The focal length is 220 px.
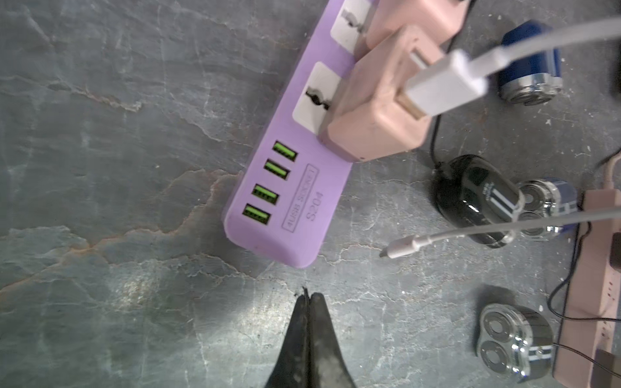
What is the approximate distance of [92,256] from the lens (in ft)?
0.335

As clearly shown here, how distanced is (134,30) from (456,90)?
0.146 meters

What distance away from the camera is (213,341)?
122 millimetres

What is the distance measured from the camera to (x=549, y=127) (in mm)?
265

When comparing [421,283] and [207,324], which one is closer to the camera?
[207,324]

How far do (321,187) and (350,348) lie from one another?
0.370 ft

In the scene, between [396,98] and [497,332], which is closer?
[396,98]

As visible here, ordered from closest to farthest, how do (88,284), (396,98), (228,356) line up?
(396,98)
(88,284)
(228,356)

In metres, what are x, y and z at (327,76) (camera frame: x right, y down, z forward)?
(0.009, -0.058, 0.114)

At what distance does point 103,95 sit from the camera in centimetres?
10.2

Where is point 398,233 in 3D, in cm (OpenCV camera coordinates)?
(6.8, 2.8, 17.2)

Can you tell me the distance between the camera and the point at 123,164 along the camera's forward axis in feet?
0.347

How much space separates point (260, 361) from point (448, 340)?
16.3 centimetres

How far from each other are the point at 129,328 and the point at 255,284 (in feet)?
0.199

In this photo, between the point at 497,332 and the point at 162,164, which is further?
the point at 497,332

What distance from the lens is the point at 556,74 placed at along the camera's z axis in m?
0.204

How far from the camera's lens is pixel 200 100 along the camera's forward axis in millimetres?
118

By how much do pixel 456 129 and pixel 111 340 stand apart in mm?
273

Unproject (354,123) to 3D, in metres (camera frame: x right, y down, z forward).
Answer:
(0.017, -0.026, 0.083)

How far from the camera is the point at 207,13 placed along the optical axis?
11.9cm

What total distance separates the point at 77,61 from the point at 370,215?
0.588 feet

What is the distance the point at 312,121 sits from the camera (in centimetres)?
11.0

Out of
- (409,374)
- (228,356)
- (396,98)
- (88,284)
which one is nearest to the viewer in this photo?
(396,98)
